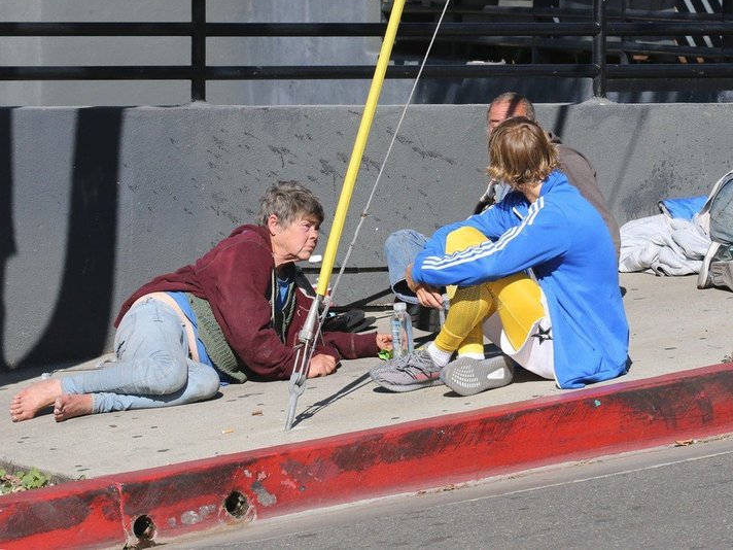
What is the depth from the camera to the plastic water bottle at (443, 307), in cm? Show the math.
Edges: (446, 293), (441, 326)
Real span across the line of sight ~ 15.1 cm
Span in the image = sqrt((446 - 441)**2 + (326 - 293)**2) = 33 px
Focal length ~ 2730 px
Distance from the camera = focal length * real span / span in the image = 2730 * 15.1 / 33 = 1249.2 cm
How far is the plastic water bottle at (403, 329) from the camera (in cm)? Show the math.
Edges: (399, 301), (403, 355)
Real span across the line of sight ~ 24.1 cm
Span in the image = sqrt((403 - 399)**2 + (355 - 301)**2) = 54 px
Distance from the camera = focal length * real span / span in the image = 2730 * 24.1 / 54 = 1218.4 cm
